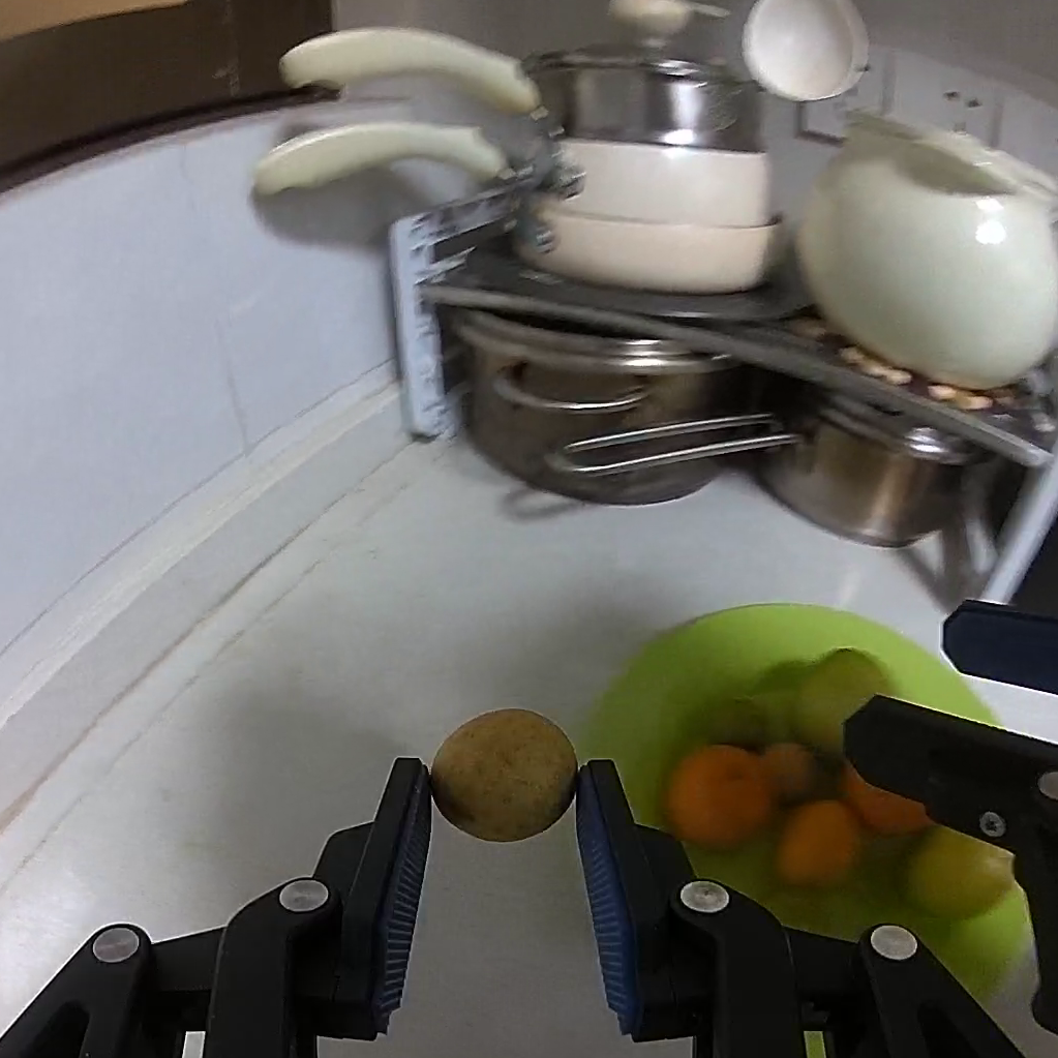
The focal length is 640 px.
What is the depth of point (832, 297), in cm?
26.1
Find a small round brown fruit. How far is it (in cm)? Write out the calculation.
Location: (501, 775)
Opposite edges: (504, 709), (504, 841)
Size in pixels = 841 - 709 = 132 px
Physical size ≈ 2.5 cm
Distance = focal length × physical size / size in pixels = 640 × 2.5 / 132 = 12.1 cm
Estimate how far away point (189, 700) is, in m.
0.29
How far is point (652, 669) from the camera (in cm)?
27.7
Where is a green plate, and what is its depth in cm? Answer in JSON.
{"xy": [644, 724], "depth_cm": 26.1}
